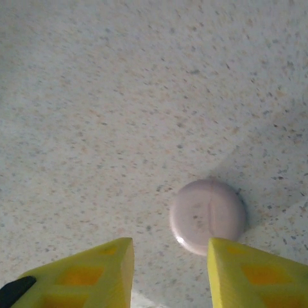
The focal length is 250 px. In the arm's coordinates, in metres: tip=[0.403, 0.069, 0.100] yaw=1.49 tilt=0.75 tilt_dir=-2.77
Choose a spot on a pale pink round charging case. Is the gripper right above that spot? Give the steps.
Pale pink round charging case: pixel (208, 215)
Where the gripper would land: (212, 233)
Error right in the image ≈ -0.003 m
Error up in the image ≈ 0.011 m
Image right, in the arm's axes = (cos(yaw), sin(yaw)) = (cos(1.49), sin(1.49)) = (0.081, 0.997)
Image up, in the arm's axes = (-sin(yaw), cos(yaw)) = (-0.997, 0.081)
Move = error right × image right + error up × image up = -0.003 × (0.081, 0.997) + 0.011 × (-0.997, 0.081) = (-0.011, -0.002) m
New position = tip + move = (0.403, 0.069) + (-0.011, -0.002) = (0.392, 0.067) m
Length of the move = √((-0.011)² + (-0.002)²) = 0.011 m
Lined up (within 0.02 m)? 0.011 < 0.02, so yes
